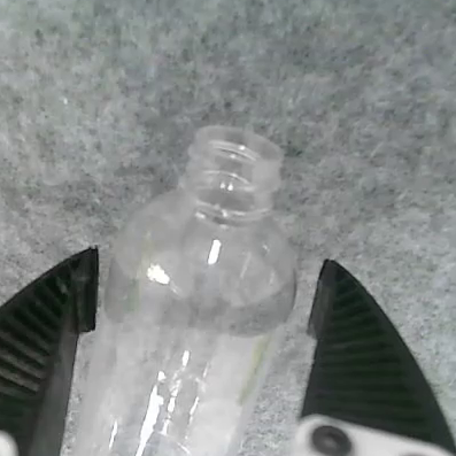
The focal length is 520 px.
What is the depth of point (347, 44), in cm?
11.5
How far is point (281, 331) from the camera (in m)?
0.143
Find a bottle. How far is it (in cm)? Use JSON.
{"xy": [200, 287], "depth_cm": 13.0}
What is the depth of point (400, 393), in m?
0.083
